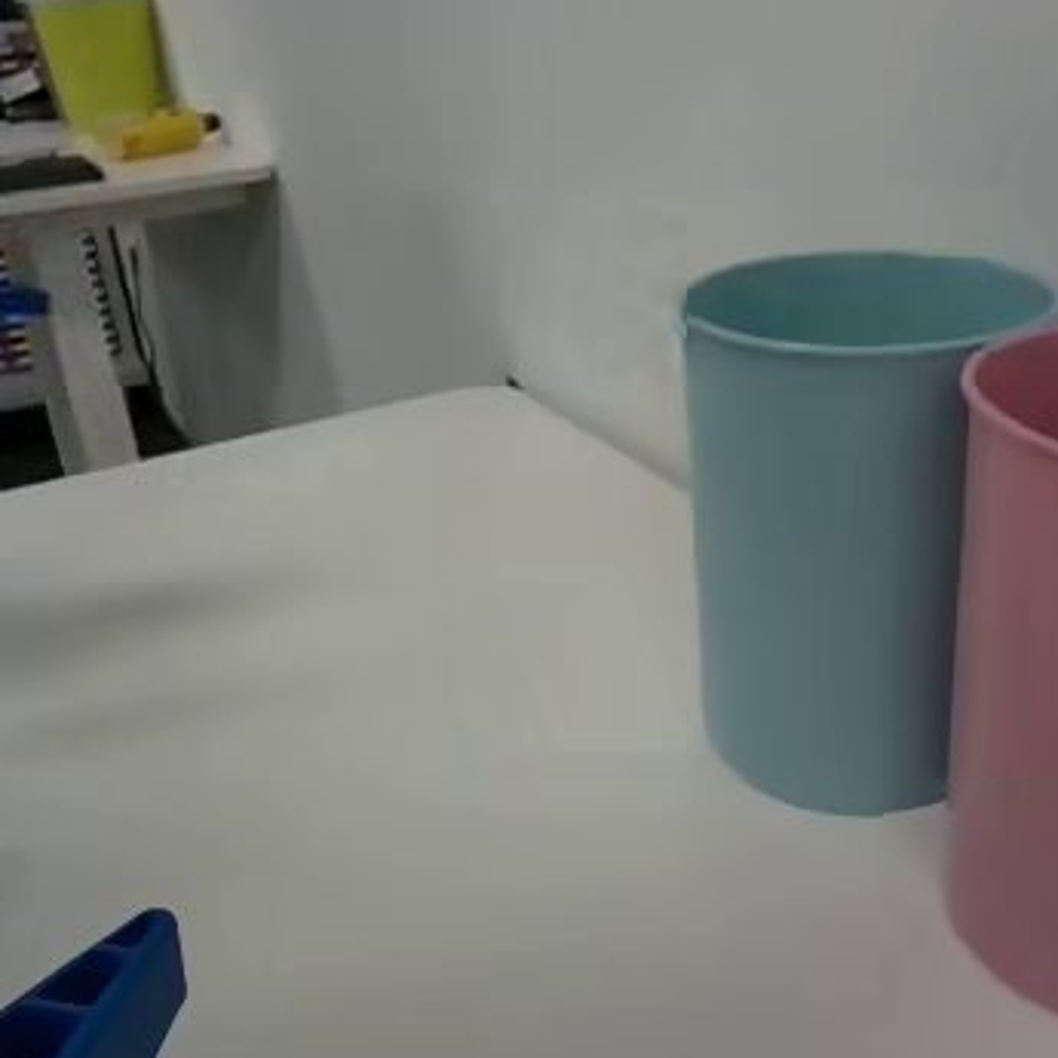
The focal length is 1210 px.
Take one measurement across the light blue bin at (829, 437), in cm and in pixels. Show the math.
True span ≈ 26.1 cm
Opposite edges: (757, 786), (881, 254)
Span in pixels = √((881 - 757)² + (786 - 254)²) = 546 px
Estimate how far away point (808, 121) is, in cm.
66.6
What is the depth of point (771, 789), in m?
0.570
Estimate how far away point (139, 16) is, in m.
2.061
